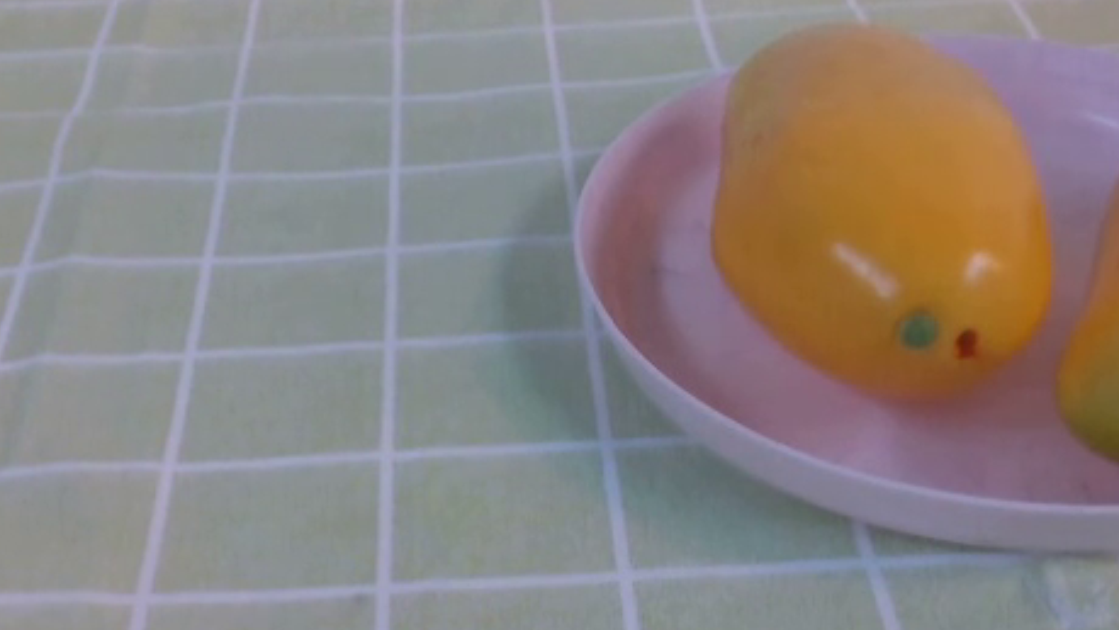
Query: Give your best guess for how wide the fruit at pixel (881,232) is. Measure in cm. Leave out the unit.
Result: 6.8
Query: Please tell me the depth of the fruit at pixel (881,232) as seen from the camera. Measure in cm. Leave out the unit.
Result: 28.7
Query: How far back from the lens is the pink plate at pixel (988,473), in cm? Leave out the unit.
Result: 30.8
